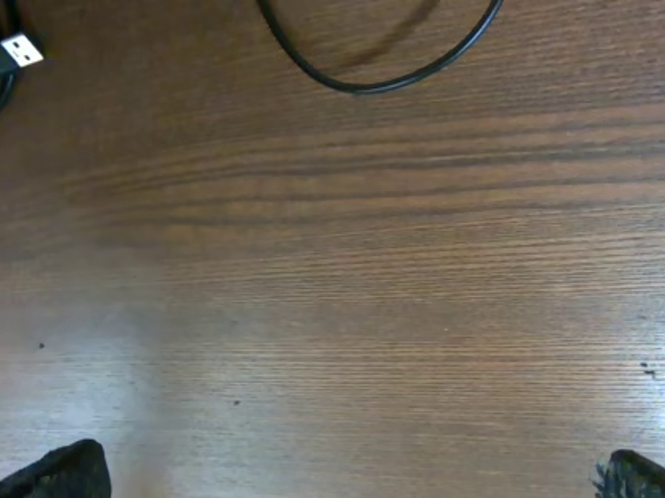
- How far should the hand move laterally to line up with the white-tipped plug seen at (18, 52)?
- 15.2cm left
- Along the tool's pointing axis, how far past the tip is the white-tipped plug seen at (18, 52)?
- 17.3cm
